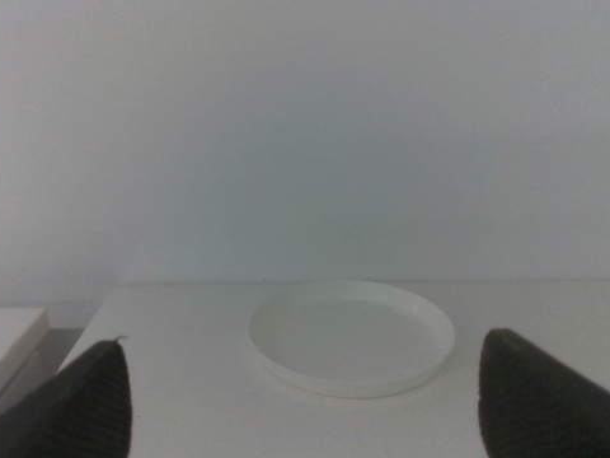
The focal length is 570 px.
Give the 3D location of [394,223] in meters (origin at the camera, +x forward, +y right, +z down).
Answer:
(0.639, 0.099, -0.006)

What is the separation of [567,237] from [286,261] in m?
0.312

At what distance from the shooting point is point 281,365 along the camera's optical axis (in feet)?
1.510

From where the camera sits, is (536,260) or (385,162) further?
(536,260)

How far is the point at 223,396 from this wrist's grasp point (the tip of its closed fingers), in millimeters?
359

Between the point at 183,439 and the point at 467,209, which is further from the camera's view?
the point at 467,209

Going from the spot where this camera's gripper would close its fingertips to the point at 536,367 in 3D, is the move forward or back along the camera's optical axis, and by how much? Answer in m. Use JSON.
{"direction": "back", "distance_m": 0.020}

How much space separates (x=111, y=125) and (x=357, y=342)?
33.5 cm

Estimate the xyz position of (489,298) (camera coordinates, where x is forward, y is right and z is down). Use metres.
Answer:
(0.619, 0.196, 0.073)

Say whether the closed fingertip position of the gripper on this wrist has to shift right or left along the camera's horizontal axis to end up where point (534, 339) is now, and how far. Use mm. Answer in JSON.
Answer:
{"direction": "right", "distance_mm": 211}

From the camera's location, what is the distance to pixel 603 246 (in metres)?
0.655

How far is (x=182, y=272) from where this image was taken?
0.655 metres

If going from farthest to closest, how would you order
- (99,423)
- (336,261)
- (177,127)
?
(336,261), (177,127), (99,423)

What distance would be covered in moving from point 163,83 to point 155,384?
0.982 feet

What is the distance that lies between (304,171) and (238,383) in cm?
24.5

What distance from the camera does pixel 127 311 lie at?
594 mm

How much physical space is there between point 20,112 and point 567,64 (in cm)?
55.7

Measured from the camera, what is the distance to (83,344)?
0.535m

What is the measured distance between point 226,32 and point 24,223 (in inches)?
12.03

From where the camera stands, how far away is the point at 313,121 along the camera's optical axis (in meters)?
0.600

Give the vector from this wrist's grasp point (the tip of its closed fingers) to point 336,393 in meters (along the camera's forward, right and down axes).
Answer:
(0.332, 0.024, 0.098)

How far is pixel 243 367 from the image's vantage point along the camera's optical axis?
497 mm

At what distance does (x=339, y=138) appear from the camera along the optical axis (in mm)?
606

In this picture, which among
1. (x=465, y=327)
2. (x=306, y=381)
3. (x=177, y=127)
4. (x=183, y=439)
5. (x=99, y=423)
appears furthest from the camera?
(x=177, y=127)

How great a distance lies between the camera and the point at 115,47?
57.1 cm

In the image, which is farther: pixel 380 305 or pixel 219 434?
pixel 380 305

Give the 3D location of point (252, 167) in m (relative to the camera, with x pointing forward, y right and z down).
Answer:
(0.615, -0.057, -0.066)
